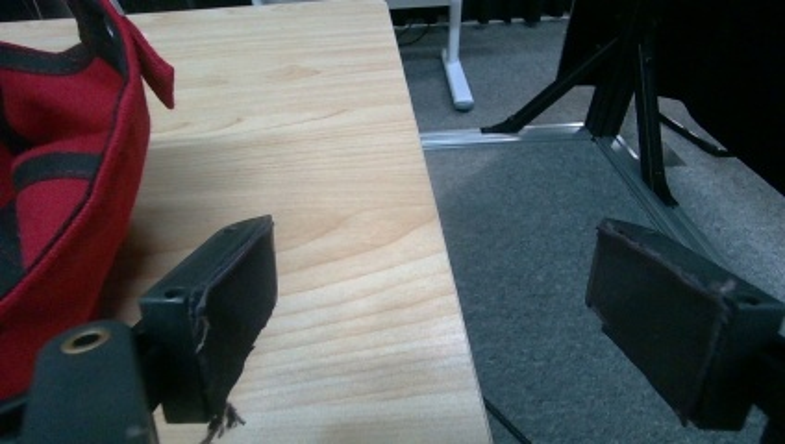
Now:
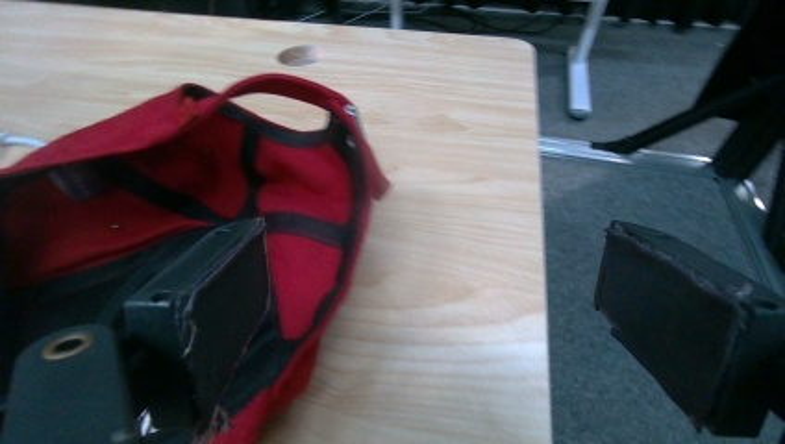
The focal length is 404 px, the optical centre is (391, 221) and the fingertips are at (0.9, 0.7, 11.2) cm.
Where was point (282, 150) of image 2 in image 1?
[33, 82]
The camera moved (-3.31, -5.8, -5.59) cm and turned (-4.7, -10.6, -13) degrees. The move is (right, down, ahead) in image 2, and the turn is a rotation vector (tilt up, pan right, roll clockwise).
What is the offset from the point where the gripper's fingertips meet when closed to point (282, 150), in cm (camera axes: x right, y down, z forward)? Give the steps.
In image 1: (33, 82)
Lens distortion: small
With the camera's turn undone = (33, 82) rotated by (4.7, 10.6, 13) degrees = (177, 1)
Parallax in y = 1 − 150 = -149 px
Pixels from centre = 1 − 221 = -220 px
Depth = (focal length × move down − pixels from centre × move ahead) / parallax = (404 × (-5.8) − (-220) × (-5.59)) / (-149) = (-2343.2 − 1229.8) / (-149) = -3573 / (-149) = 24.0 cm
Right of the camera = (x − centre x) × depth / focal length = (282 − 391) × 24.0 / 404 = -6.5 cm
Down from the camera = (y − centre y) × depth / focal length = (150 − 221) × 24.0 / 404 = -4.2 cm
From the fingertips = (right, down, depth) − fingertips = (-6.5, -4.2, 24.0) − (0.9, 0.7, 11.2) = (-7.4, -4.9, 12.8) cm
Between the fingers? no
